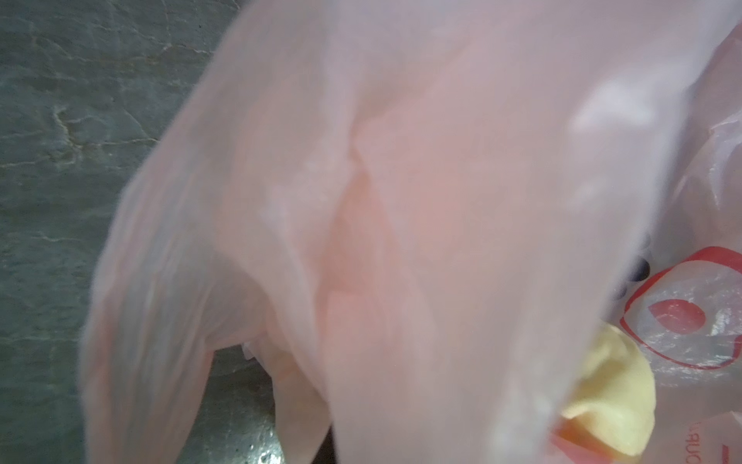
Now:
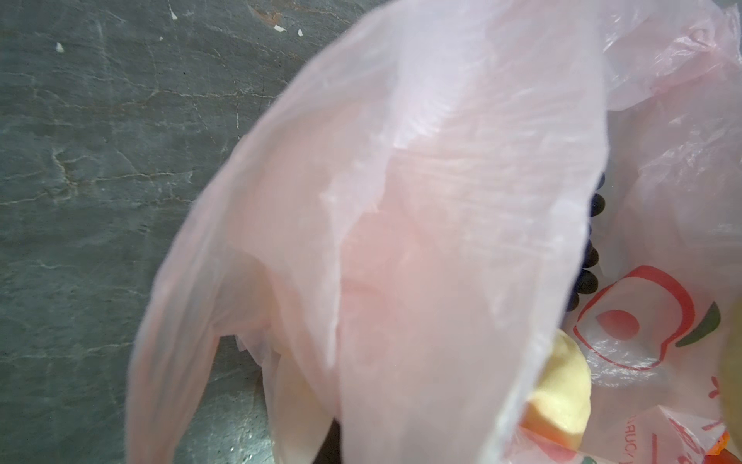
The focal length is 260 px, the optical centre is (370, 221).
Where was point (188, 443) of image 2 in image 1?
[204, 440]
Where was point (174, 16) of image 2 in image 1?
out of view
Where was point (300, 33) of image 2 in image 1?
out of view
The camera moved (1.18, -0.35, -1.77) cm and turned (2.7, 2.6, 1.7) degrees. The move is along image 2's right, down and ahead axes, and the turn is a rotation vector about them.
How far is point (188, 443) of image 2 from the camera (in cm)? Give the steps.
Match in image 1: (204, 440)
Lens distortion: small, but non-square pixels can throw off triangulation
Estimated depth ~ 11.2 cm
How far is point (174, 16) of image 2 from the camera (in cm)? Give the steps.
Match in image 1: out of view, so can't triangulate
Estimated depth ~ 14.8 cm
